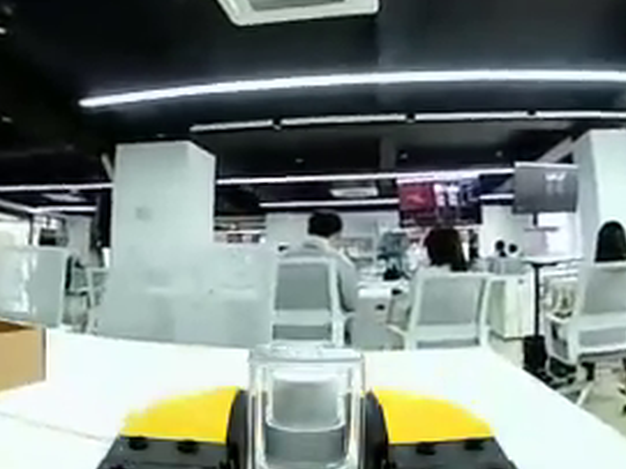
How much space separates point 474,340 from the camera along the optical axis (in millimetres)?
2667

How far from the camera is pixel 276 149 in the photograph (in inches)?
212.23

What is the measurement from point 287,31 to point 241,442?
3631mm

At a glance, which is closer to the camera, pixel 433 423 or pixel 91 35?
pixel 433 423

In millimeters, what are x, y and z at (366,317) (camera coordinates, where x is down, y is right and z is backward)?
(526, 335, -3029)

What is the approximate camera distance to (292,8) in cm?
272.8

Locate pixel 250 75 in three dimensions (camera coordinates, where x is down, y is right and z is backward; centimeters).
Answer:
(-137.2, -53.5, -402.2)

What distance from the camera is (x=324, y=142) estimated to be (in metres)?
5.408

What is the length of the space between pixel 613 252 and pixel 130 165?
16.107 ft

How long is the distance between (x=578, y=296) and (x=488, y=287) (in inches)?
21.06

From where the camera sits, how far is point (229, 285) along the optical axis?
114.9 cm

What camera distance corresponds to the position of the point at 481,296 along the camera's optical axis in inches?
104.30

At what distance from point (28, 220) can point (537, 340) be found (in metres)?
5.354

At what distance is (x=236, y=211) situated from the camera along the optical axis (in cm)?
533.4

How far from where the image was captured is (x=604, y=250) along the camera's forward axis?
7.957 feet

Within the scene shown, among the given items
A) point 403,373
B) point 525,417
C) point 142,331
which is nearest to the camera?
point 525,417

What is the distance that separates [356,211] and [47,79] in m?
3.411

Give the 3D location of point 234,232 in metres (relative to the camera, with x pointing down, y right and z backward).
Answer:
(-0.019, -0.861, -5.331)

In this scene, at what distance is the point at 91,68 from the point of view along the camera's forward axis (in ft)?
12.055

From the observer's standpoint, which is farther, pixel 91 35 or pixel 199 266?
pixel 91 35

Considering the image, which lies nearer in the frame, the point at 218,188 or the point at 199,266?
the point at 199,266

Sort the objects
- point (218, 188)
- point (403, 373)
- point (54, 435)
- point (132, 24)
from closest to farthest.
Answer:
point (54, 435) < point (403, 373) < point (132, 24) < point (218, 188)

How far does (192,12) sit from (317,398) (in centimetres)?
345.5
